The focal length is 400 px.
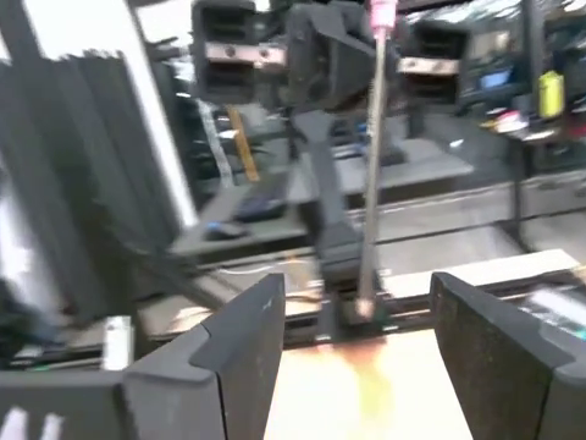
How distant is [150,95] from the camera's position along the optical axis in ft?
11.07

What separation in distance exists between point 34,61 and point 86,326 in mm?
2603

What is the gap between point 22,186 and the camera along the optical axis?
2661mm

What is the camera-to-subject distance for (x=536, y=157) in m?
3.21

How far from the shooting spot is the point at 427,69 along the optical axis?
8.62 inches

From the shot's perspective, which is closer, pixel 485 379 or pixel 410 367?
pixel 485 379

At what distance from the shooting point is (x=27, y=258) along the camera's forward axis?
1.67m

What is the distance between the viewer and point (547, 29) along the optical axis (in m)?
2.96

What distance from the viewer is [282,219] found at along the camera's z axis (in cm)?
106.8

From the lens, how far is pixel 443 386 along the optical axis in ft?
1.64

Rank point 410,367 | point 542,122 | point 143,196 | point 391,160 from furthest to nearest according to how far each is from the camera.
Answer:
point 143,196 → point 542,122 → point 391,160 → point 410,367

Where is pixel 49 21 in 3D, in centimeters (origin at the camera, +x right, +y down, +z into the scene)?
(-164.2, -134.3, 279.1)

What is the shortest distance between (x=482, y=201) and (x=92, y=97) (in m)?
3.11

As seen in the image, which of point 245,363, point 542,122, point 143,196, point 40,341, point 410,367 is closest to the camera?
point 245,363

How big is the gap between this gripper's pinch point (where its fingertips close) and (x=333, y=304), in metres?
0.58

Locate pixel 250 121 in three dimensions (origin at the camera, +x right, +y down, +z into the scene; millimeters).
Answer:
(-361, -863, 3511)

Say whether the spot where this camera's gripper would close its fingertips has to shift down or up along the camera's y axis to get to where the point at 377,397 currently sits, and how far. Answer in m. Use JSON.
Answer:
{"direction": "down", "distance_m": 0.214}

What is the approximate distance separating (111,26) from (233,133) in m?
1.22

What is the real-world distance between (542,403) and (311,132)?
0.59m

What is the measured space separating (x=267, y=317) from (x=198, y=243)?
3.213ft

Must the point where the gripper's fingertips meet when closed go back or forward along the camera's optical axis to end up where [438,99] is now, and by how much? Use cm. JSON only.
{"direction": "forward", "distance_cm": 12.0}

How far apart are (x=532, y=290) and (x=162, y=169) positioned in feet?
10.32

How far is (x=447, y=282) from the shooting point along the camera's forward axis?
9.3 centimetres

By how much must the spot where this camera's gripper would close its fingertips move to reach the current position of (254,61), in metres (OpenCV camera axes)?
(-0.041, -0.110, 0.123)

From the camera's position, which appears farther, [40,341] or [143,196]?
[143,196]

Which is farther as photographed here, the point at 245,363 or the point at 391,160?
the point at 391,160

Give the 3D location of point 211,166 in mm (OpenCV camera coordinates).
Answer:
(-729, -484, 3671)
